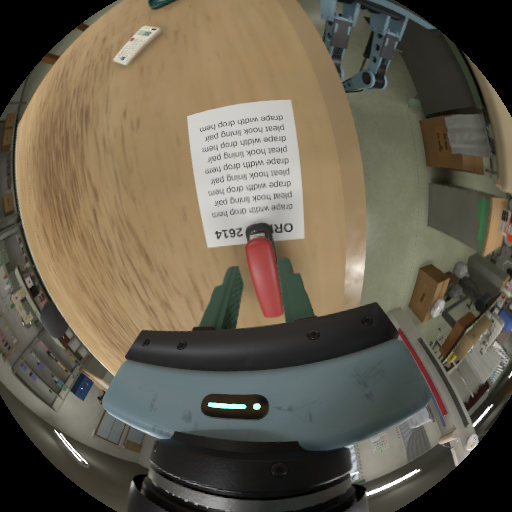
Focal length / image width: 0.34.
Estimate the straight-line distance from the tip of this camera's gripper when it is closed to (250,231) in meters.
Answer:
0.11

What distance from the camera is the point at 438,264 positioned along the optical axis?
3.807 feet

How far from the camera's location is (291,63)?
0.14m

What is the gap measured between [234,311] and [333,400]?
0.09 metres

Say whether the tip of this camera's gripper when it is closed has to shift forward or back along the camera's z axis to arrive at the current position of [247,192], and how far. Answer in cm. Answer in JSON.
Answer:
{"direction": "forward", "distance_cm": 8.1}

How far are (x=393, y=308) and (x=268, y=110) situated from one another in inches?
79.41

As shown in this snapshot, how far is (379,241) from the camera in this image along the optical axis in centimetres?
111.4

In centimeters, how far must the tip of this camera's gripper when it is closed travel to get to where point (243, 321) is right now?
21.6

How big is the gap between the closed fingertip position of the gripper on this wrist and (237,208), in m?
0.12

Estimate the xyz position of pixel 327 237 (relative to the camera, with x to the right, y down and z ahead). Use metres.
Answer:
(0.110, -0.029, 0.255)

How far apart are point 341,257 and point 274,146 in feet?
0.66

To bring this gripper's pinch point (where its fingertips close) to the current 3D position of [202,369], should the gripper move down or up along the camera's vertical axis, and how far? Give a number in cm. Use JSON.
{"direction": "down", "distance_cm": 2.4}

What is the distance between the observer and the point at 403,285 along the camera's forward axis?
127.2cm

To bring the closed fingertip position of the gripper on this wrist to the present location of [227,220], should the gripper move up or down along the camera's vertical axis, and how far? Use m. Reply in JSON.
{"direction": "up", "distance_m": 0.066}

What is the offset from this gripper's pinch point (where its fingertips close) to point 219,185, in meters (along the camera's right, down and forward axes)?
(-0.055, -0.113, 0.078)

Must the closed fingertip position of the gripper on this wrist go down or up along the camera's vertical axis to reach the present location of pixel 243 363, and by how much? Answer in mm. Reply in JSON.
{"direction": "down", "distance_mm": 21}

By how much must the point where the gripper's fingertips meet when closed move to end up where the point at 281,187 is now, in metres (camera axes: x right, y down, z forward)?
(0.032, -0.109, 0.076)

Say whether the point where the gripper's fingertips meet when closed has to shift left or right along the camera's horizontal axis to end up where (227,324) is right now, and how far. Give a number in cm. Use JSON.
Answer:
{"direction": "left", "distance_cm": 1.9}

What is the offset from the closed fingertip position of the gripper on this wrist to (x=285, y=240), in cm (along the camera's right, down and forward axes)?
(4.1, -3.7, 10.8)

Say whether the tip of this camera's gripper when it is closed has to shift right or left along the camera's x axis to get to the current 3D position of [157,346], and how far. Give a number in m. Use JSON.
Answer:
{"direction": "left", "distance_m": 0.045}
